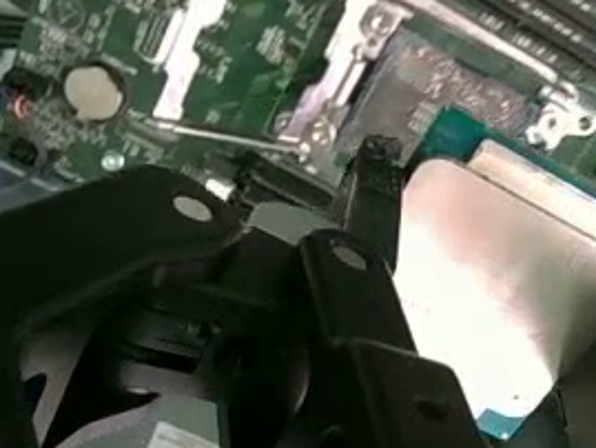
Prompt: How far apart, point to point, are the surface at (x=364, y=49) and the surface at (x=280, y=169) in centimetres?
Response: 5.7 centimetres

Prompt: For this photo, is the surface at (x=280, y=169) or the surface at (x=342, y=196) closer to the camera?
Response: the surface at (x=342, y=196)

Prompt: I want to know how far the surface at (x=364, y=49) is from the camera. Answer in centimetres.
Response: 31.5 centimetres

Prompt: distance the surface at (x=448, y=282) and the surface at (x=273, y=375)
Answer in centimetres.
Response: 4.8 centimetres

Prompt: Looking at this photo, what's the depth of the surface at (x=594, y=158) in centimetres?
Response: 32.2 centimetres

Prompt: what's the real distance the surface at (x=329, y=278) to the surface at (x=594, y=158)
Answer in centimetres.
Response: 24.6 centimetres

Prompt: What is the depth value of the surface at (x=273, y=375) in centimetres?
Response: 10.6 centimetres

